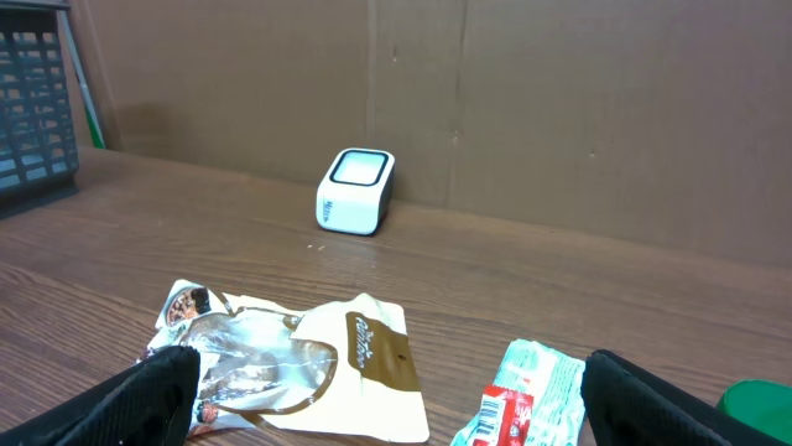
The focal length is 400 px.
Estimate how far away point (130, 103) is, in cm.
86.8
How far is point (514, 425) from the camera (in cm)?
26.7
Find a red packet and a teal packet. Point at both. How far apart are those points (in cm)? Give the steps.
Red packet: at (507, 404), depth ≈ 27.8 cm
Teal packet: at (540, 372), depth ≈ 30.4 cm
Offset across the image ≈ 3.4 cm
Depth offset = 30.4 − 27.8 = 2.6 cm
Distance = √(offset across the image² + depth offset²) = √(3.4² + 2.6²) = 4.3 cm
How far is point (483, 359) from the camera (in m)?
0.351
